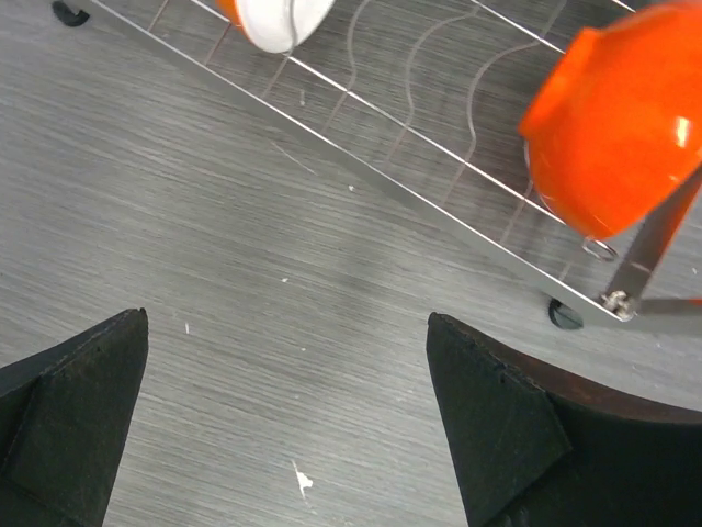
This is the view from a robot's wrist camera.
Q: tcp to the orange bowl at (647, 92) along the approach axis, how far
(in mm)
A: Close to 85 millimetres.
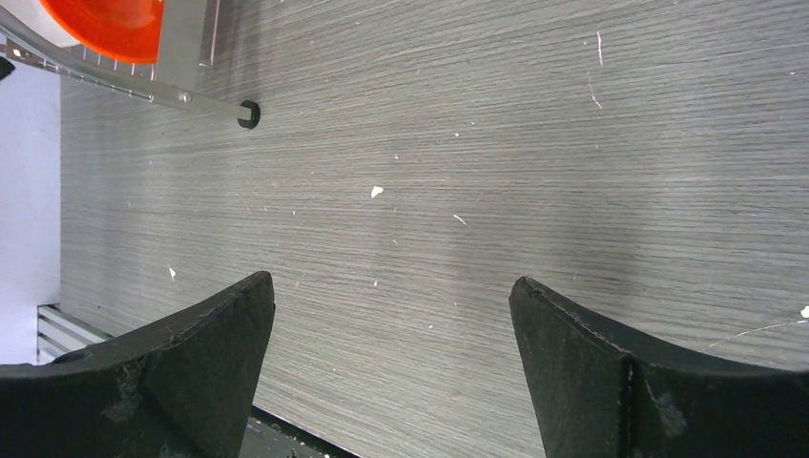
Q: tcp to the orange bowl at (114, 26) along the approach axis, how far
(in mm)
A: Close to 232 millimetres.
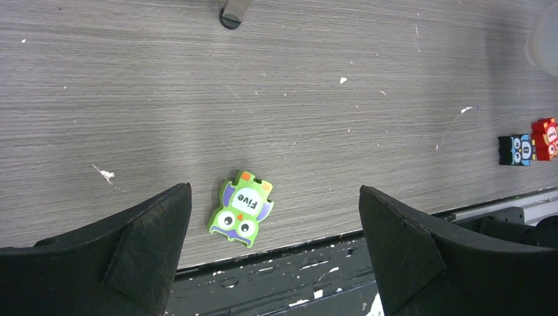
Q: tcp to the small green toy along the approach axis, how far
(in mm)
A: Close to 62 millimetres.
